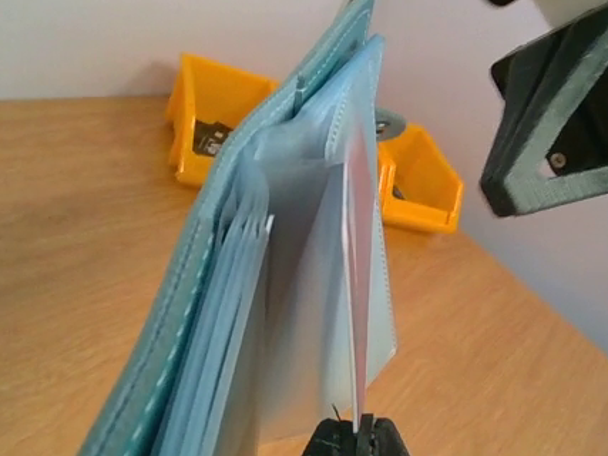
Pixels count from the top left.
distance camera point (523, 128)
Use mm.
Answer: 182 millimetres
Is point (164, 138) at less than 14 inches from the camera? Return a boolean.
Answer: False
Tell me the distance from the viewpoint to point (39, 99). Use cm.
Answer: 62 centimetres
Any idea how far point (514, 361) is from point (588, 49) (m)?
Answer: 0.49 metres
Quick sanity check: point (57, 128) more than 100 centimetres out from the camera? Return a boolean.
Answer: False
